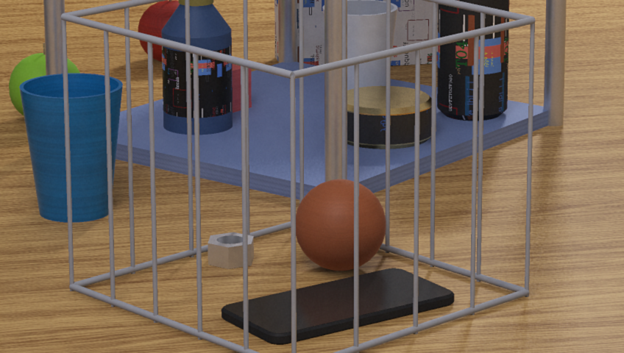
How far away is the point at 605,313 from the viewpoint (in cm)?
176.1

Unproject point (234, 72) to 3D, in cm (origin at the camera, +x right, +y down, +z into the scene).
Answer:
(-6.8, -9.1, 222.3)

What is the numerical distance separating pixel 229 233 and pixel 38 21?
32.26 inches

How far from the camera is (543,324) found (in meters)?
1.74

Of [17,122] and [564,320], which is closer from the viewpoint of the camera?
[564,320]

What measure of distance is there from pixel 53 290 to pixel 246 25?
0.804 ft

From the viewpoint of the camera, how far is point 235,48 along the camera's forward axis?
2.53 metres

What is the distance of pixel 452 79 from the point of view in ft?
7.19

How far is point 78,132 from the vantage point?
194.0 cm

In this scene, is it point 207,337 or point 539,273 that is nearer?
point 207,337

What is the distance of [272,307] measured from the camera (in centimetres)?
175.0

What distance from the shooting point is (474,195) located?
1.73 metres

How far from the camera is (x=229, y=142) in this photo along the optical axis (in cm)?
213.8

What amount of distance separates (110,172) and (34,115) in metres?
0.21

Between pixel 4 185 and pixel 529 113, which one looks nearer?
pixel 529 113

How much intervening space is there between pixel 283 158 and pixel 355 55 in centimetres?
16.4

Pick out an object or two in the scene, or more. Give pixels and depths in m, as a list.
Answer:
- ball (335,224): 1.815 m
- nut (229,250): 1.852 m

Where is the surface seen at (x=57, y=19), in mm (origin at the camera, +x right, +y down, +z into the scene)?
(-214, -133, 2139)
